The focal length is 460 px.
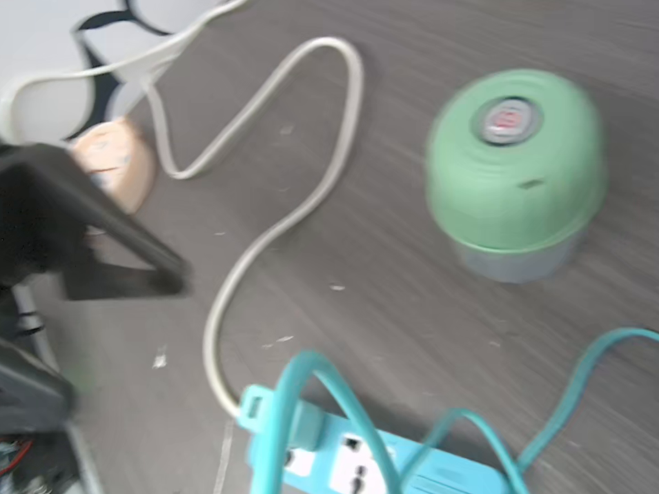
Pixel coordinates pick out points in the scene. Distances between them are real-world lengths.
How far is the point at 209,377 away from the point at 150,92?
39.0cm

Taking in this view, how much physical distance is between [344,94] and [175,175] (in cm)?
20.0

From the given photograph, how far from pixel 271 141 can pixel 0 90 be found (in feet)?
1.26

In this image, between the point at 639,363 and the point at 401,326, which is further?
the point at 401,326

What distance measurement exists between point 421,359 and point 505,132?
5.96 inches

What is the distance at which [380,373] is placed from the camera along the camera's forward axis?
33.5cm

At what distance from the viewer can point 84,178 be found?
0.19 metres

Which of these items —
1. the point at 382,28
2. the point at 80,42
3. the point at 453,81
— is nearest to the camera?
the point at 453,81

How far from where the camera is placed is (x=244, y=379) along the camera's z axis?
372 mm

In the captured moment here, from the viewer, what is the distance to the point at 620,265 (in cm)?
31.1

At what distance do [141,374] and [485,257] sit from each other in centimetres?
31.4

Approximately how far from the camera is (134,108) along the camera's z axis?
1.967ft

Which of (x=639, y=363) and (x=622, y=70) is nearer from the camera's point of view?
(x=639, y=363)

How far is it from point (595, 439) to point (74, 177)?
0.987 ft

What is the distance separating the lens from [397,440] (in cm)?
28.2

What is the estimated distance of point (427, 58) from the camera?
17.43 inches

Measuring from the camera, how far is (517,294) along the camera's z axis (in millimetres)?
325

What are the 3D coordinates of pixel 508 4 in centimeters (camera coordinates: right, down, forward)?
(15.1, -19.4, 43.3)

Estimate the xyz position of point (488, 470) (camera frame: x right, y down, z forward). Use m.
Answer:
(0.085, 0.115, 0.260)

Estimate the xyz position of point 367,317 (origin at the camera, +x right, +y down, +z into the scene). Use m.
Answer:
(0.026, 0.051, 0.357)

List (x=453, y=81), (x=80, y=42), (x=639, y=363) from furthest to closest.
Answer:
(x=80, y=42) → (x=453, y=81) → (x=639, y=363)

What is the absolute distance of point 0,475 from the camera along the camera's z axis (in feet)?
1.33

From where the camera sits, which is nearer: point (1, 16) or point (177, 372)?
point (177, 372)
